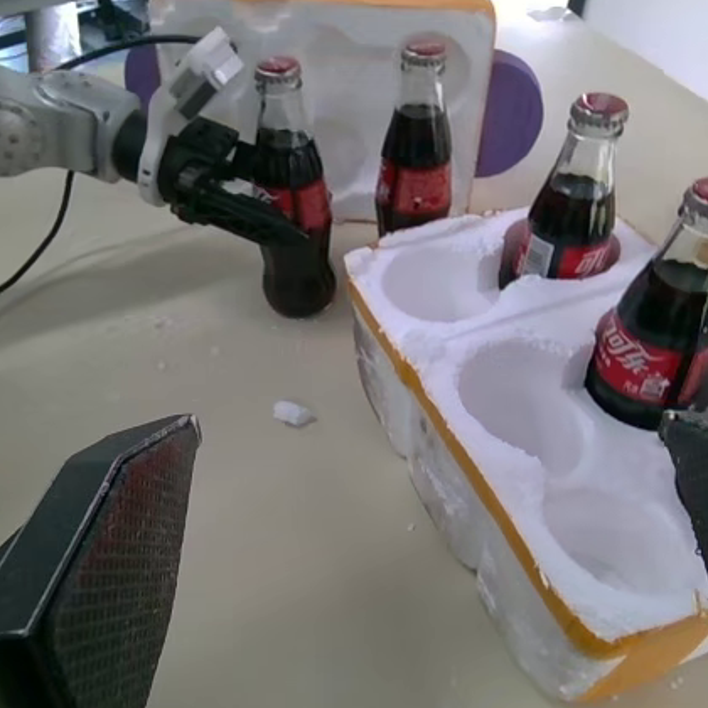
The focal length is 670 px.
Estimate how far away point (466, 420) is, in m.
0.303
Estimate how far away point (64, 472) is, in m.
0.075
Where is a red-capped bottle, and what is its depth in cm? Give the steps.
Pixel: (413, 196)
Opposite edges: (386, 138), (450, 138)
Size in pixels = 450 − 386 = 64 px
Real size ≈ 4.3 cm
Depth = focal length × real size ÷ size in pixels = 670 × 4.3 ÷ 64 = 45.0 cm
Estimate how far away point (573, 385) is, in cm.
33.9
